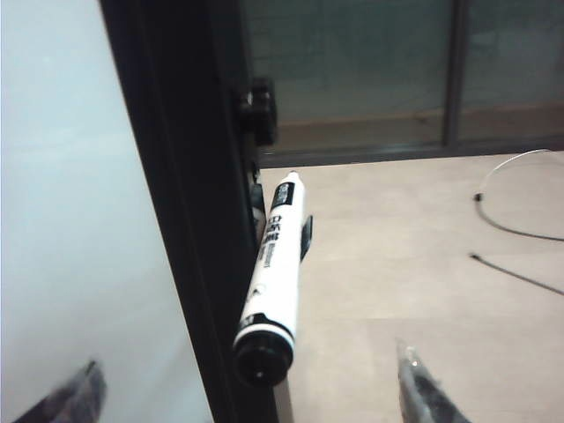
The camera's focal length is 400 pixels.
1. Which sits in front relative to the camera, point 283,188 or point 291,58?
point 283,188
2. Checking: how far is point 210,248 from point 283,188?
roughly 5.6 centimetres
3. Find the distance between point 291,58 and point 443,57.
roughly 78.0 centimetres
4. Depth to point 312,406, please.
roughly 100.3 centimetres
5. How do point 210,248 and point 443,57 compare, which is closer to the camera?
point 210,248
